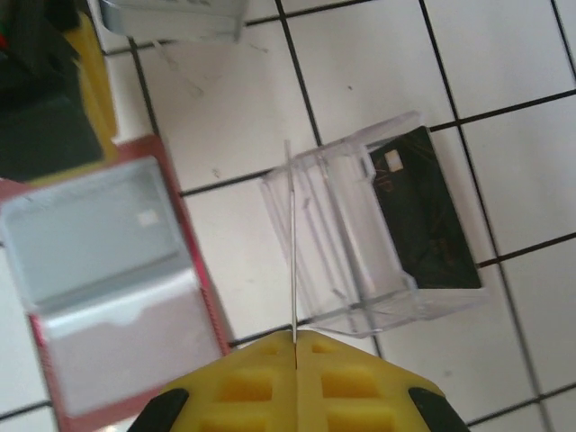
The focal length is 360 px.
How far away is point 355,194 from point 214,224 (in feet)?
0.309

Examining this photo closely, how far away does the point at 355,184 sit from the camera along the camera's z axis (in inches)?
9.30

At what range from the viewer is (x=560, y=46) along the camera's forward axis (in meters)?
0.259

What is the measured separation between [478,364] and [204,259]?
0.197 metres

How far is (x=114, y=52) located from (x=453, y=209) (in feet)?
0.733

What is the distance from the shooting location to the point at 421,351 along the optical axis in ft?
0.774

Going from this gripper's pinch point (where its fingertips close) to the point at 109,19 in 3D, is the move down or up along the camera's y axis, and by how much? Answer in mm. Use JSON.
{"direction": "up", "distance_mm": 91}

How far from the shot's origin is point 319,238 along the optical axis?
0.232 metres

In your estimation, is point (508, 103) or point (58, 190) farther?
point (508, 103)

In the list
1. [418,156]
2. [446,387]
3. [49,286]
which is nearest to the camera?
[418,156]

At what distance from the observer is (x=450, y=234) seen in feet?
0.581

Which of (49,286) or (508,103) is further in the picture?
(508,103)

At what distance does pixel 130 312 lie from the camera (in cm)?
21.1

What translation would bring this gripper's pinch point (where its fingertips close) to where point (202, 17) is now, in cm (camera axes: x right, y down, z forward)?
(-2.9, -9.7, 1.6)

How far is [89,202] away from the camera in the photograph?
0.690 ft

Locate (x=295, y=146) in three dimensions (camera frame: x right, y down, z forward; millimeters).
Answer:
(5, -48, 235)

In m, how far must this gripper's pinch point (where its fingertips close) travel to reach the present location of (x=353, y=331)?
0.148

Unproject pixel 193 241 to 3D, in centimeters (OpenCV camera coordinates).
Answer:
(-5.9, 1.4, 22.3)

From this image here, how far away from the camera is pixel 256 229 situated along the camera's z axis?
0.751 feet

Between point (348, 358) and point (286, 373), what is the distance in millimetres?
14

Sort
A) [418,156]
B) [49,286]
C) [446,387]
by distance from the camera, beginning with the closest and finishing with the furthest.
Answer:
[418,156]
[49,286]
[446,387]

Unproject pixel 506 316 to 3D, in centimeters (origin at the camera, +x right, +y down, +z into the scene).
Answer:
(15.1, 6.7, 24.4)

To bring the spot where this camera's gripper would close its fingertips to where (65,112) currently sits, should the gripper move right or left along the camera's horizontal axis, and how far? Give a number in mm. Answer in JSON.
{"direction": "left", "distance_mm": 76}

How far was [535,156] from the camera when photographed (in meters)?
0.252

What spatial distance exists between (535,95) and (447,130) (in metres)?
0.074

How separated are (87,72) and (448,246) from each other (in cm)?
18.4

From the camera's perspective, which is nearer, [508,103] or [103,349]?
[103,349]
